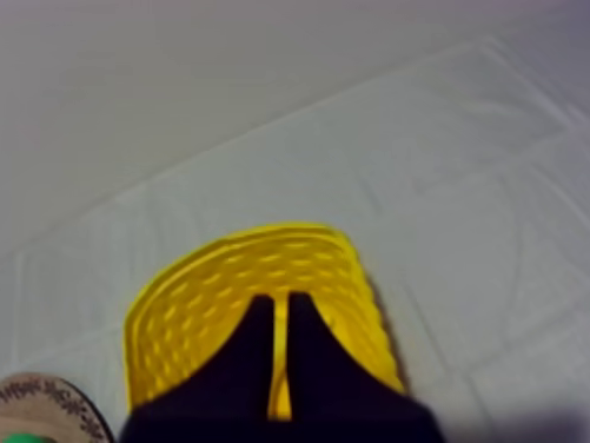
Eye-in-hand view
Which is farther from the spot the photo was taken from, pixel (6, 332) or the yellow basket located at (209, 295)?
My answer is pixel (6, 332).
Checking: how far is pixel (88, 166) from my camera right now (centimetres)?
54 centimetres from the camera.
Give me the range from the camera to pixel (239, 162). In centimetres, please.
54 centimetres.
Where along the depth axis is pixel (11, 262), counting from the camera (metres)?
Maybe 0.57 metres.
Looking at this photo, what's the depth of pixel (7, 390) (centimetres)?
Around 44 centimetres.
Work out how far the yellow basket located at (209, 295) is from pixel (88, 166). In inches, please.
11 inches or so.
